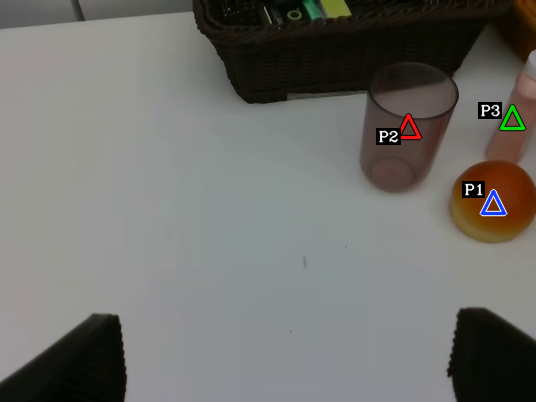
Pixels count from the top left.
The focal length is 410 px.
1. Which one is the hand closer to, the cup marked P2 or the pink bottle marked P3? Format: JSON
{"result": "cup"}
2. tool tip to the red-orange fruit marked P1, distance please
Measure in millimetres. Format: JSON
{"result_mm": 284}
